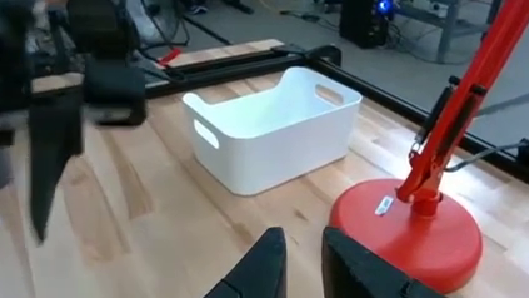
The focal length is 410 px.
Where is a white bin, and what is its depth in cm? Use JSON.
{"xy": [270, 134], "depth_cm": 43.2}
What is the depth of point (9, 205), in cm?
44.7
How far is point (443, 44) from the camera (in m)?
3.326
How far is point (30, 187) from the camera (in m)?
0.233
